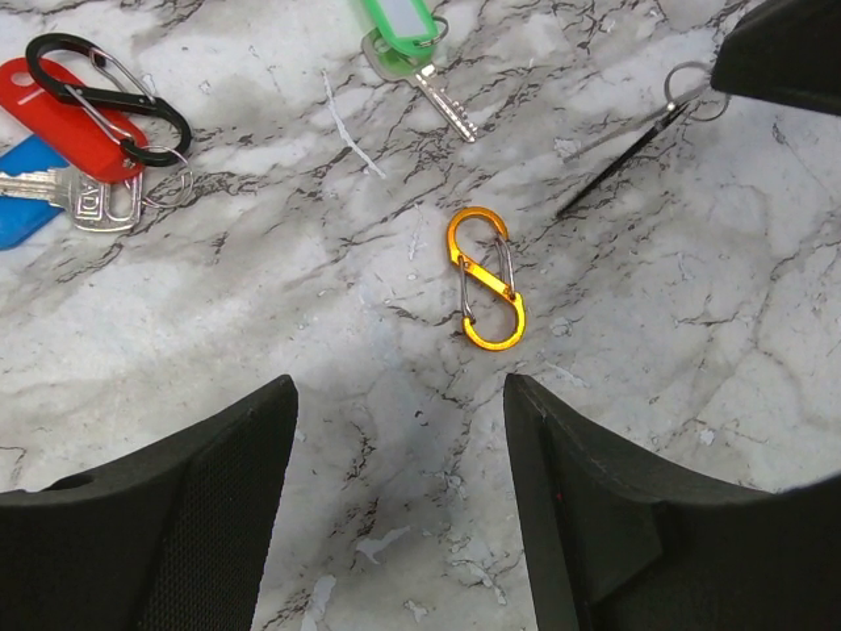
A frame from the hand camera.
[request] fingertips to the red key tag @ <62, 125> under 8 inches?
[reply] yes
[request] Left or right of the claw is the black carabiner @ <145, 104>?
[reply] left
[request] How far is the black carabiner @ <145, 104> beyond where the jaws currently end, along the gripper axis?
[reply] 2.9 inches
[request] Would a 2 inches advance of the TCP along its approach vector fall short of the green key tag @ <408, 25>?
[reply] yes
